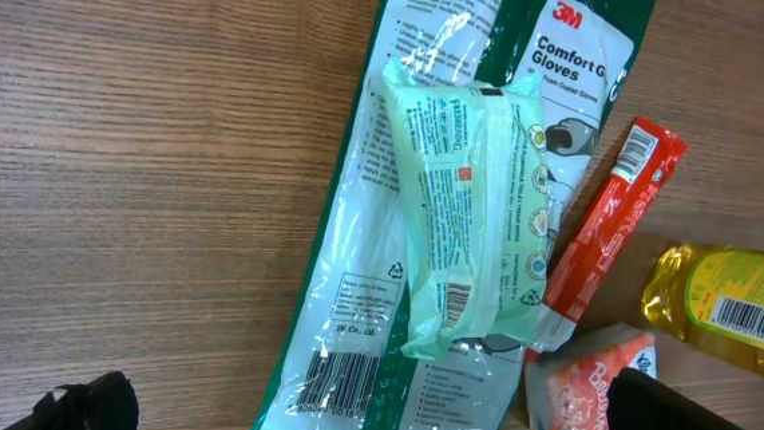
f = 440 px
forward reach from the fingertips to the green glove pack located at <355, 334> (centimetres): 9.4
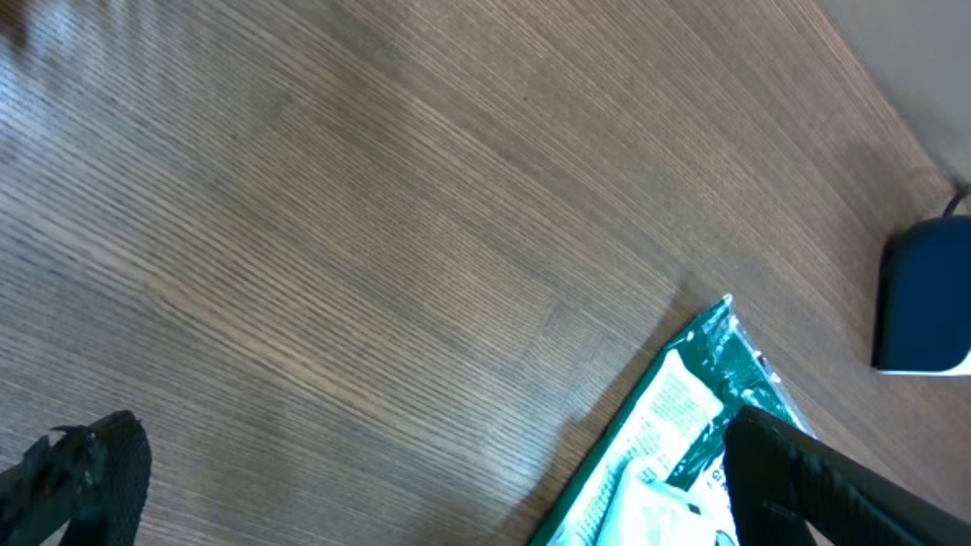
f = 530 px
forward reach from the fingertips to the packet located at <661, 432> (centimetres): 15.1
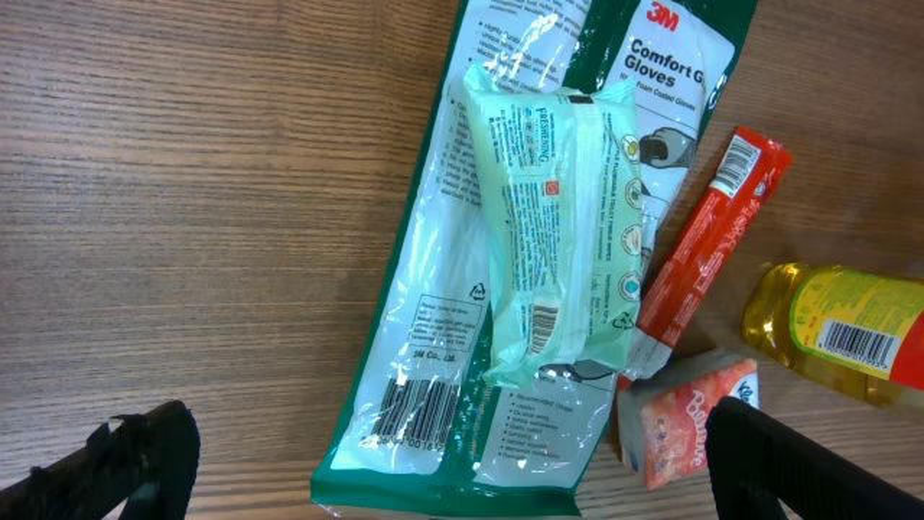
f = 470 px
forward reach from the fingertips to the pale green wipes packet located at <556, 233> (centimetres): 9.9
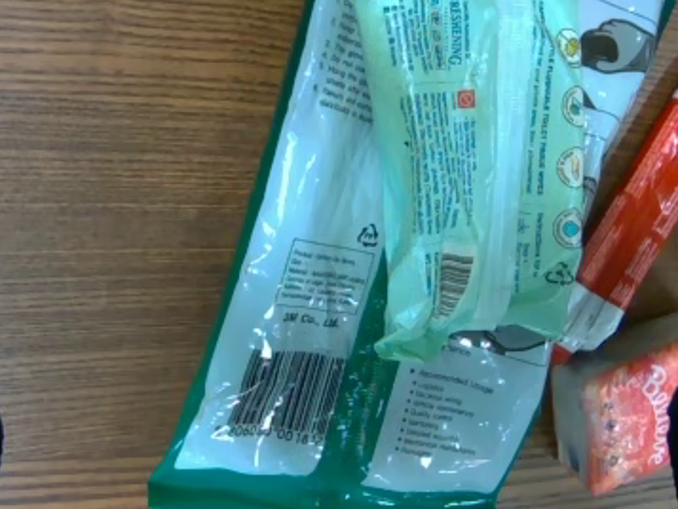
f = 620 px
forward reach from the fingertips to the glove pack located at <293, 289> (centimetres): 9.5
